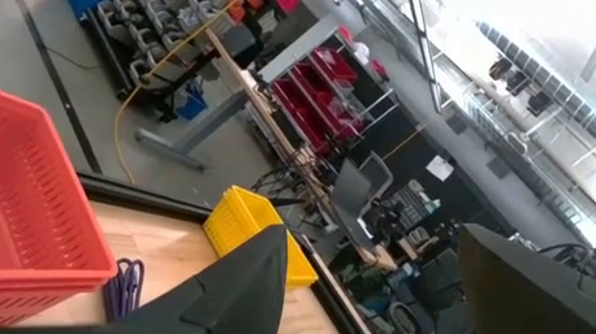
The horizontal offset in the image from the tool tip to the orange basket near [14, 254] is 9.0 in left.
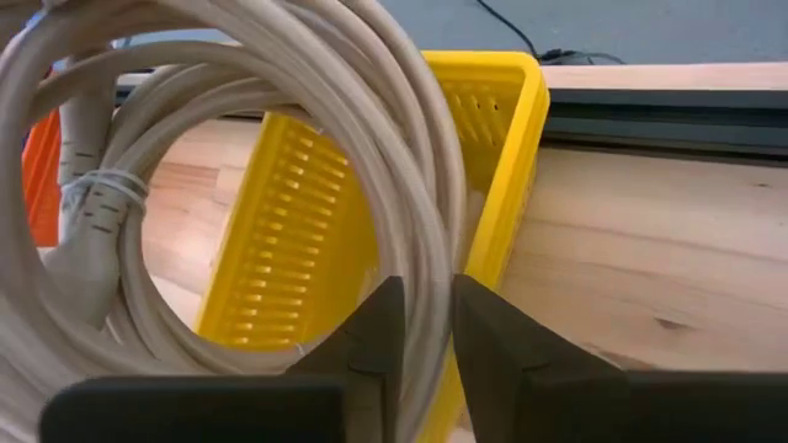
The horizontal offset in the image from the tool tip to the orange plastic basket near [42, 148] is 11.4 in left.
